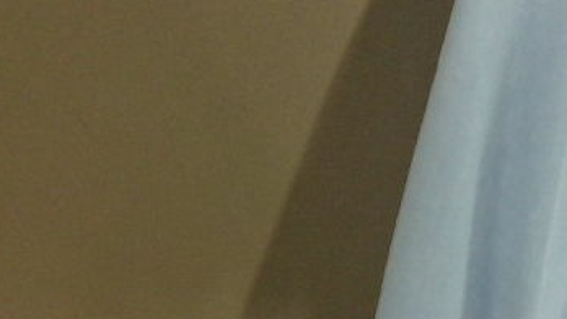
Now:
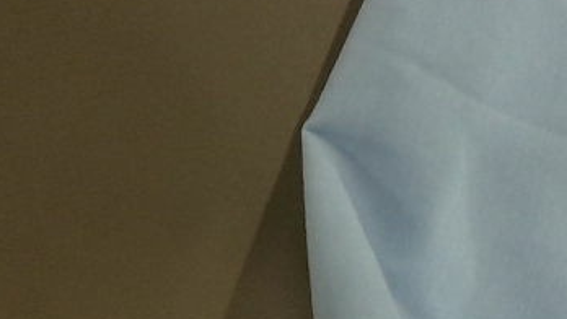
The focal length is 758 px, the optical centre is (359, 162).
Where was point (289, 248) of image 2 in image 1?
[373, 241]
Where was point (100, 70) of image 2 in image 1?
[184, 55]
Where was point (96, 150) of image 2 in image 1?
[179, 136]
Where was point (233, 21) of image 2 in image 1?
[320, 6]
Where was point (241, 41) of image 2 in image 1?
[328, 26]
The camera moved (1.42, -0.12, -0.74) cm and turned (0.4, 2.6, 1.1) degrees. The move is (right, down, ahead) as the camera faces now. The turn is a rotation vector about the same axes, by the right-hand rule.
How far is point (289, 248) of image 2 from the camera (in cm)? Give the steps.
Match in image 1: (373, 241)
Lens distortion: small
Corrected for the turn = (373, 241) rotated by (-0.4, -2.6, -1.1) degrees = (340, 246)
Parallax in x = 340 − 289 = 51 px
Pixels from centre = 340 − 359 = -19 px
Depth = (focal length × move right − pixels from centre × move ahead) / parallax = (758 × 1.42 − (-19) × (-0.74)) / 51 = (1076.36 − 14.06) / 51 = 1062.3 / 51 = 20.8 cm
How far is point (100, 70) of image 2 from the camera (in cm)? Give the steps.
Match in image 1: (184, 55)
Lens distortion: small
Corrected for the turn = (184, 55) rotated by (-0.4, -2.6, -1.1) degrees = (146, 63)
Parallax in x = 146 − 100 = 46 px
Pixels from centre = 146 − 359 = -213 px
Depth = (focal length × move right − pixels from centre × move ahead) / parallax = (758 × 1.42 − (-213) × (-0.74)) / 46 = (1076.36 − 157.62) / 46 = 918.74 / 46 = 20.0 cm
